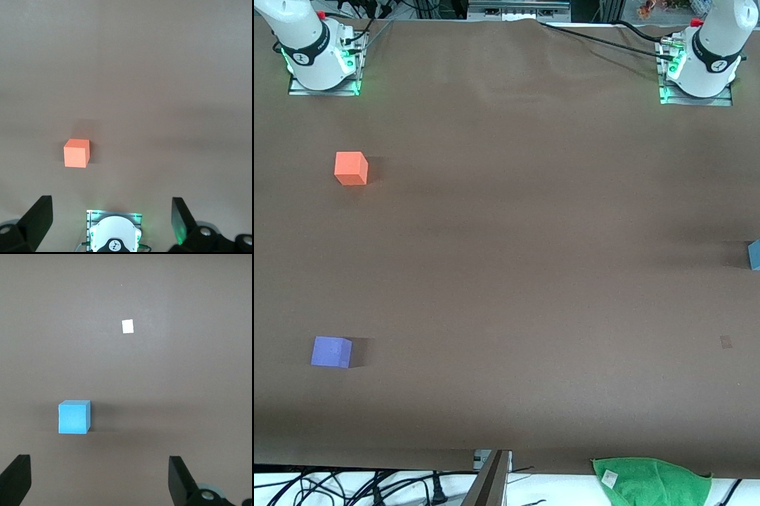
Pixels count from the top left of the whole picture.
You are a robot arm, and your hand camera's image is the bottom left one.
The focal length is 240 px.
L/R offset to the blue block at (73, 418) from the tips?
To be in line with the blue block at (73, 418), the fingertips should slide 78 mm to the left.
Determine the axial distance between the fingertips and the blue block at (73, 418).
Counting only the direction the gripper points, the blue block at (73, 418) is ahead of the jaw tips by 318 mm.
